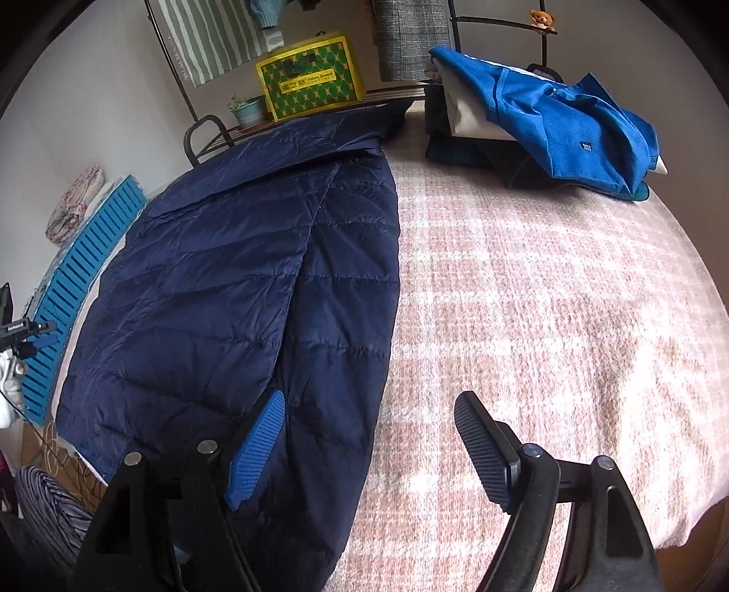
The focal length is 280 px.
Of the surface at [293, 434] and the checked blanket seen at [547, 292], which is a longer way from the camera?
the checked blanket seen at [547, 292]

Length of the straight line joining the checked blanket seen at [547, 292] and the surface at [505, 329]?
~1.9 in

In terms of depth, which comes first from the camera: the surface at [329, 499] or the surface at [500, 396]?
the surface at [329, 499]

